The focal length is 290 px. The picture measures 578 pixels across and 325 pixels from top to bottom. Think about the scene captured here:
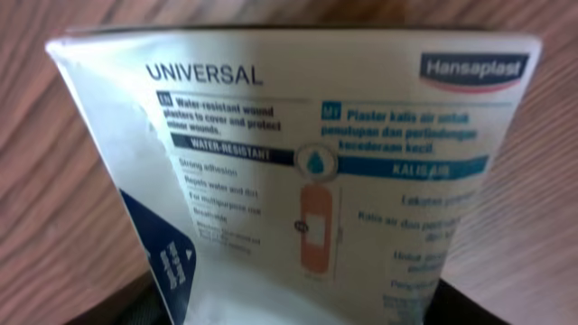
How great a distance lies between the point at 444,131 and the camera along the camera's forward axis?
52 millimetres

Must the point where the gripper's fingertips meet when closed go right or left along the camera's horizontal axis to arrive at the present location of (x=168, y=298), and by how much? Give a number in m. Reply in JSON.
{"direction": "left", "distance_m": 0.031}

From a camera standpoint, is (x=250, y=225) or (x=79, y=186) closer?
(x=250, y=225)

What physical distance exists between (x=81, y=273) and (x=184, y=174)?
112 mm

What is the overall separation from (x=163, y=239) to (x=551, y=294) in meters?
0.161

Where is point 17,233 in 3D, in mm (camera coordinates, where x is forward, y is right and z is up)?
(128, -119, -32)

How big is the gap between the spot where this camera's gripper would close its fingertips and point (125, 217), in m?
0.072

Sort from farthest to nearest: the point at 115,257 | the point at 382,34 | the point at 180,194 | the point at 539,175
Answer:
the point at 115,257, the point at 539,175, the point at 180,194, the point at 382,34

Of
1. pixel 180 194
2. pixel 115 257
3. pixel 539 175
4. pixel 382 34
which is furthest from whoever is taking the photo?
pixel 115 257

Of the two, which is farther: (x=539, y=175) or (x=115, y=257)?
(x=115, y=257)

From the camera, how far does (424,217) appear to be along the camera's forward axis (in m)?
0.059

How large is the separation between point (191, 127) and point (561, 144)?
119 millimetres

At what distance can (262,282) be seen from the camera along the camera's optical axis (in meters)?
0.079

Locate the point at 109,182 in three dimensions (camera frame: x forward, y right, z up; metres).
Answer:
(0.114, -0.069, -0.008)

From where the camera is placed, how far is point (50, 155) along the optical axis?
0.110 meters

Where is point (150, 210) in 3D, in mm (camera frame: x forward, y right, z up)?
(71, -33, -12)

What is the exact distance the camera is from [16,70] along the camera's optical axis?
0.318 ft

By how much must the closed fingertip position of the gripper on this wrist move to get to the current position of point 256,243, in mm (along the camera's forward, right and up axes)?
(-22, -7, 14)

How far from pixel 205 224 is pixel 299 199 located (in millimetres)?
27

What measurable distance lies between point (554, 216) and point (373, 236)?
9.5 cm

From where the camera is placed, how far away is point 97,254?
131 mm

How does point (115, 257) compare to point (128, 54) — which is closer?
point (128, 54)

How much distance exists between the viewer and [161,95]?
0.189 feet

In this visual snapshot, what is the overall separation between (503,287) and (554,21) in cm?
10.7

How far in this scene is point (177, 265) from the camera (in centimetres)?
7.9

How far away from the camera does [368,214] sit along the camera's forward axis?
0.201 ft

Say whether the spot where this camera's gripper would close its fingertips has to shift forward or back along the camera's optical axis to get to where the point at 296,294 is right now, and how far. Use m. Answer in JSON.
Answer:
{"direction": "back", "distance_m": 0.017}
